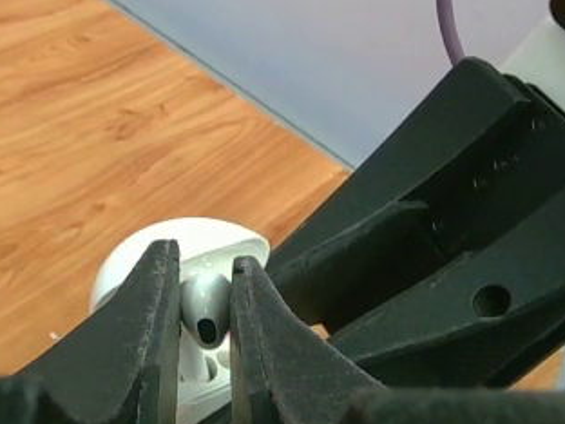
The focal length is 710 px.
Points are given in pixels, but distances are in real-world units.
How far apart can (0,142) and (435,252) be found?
0.443 meters

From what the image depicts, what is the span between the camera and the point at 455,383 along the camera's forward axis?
0.198m

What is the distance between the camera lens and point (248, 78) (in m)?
0.868

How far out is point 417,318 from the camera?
18.0 centimetres

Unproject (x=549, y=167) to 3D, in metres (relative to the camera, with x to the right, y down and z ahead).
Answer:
(0.071, -0.012, 0.197)

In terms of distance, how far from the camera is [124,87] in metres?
0.687

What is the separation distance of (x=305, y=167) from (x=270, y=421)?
652 millimetres

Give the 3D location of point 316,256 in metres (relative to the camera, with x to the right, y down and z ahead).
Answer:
(0.008, 0.012, 0.191)

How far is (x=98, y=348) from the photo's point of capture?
0.089 metres

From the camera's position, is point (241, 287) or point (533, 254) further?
point (533, 254)

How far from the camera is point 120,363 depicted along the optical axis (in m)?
0.085

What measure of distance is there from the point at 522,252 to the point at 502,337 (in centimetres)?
2.3

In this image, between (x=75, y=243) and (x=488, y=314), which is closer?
(x=488, y=314)

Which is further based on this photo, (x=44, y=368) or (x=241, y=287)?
(x=241, y=287)

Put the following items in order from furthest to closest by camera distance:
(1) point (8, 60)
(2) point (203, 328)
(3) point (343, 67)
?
(3) point (343, 67), (1) point (8, 60), (2) point (203, 328)

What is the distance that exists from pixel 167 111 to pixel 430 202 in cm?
51.4

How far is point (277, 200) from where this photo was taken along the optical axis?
2.146 feet

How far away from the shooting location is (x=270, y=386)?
3.11 inches

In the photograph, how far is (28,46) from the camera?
67.0 centimetres

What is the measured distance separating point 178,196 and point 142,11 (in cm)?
40.0

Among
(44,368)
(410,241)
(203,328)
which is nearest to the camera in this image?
(44,368)

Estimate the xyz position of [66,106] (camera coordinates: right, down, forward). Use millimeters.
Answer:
(-197, -97, 626)

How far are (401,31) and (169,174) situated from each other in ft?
1.011
